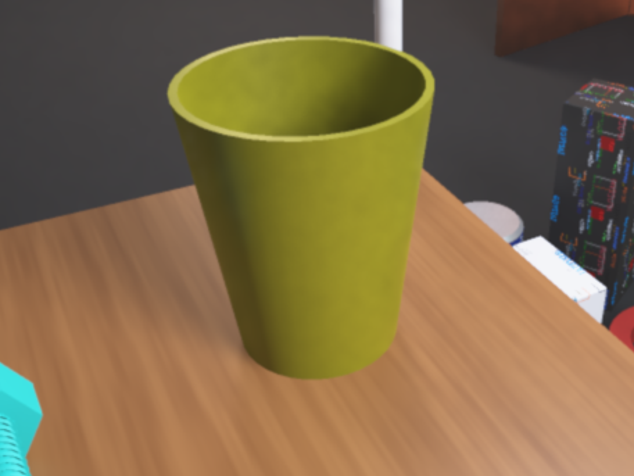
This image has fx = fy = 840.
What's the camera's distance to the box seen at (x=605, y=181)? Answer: 29.2 inches
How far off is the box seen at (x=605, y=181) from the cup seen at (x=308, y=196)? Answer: 21.5 inches
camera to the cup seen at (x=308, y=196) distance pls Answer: 10.5 inches
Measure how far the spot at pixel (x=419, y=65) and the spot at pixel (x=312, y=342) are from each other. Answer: 4.2 inches
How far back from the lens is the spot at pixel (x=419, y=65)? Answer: 11.8 inches
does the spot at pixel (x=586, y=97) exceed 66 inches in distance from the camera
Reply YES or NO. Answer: NO
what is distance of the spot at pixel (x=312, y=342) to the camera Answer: 12.2 inches
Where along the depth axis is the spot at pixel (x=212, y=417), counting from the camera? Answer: 12.3 inches
